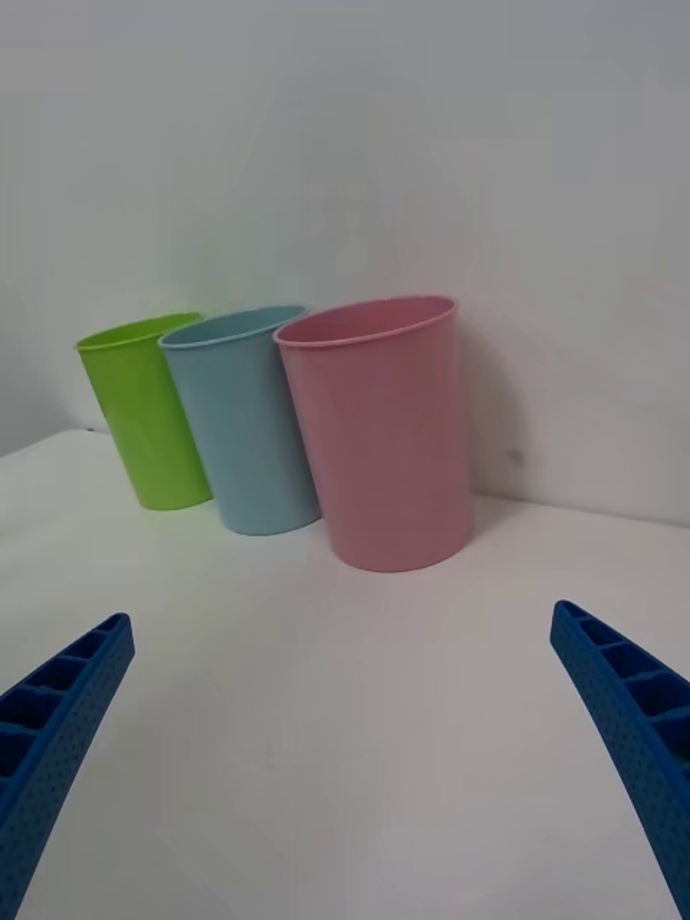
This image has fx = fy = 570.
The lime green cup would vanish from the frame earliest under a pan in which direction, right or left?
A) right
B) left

A) right

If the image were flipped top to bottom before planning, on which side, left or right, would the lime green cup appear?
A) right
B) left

B) left

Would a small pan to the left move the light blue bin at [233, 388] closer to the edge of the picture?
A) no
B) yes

A) no

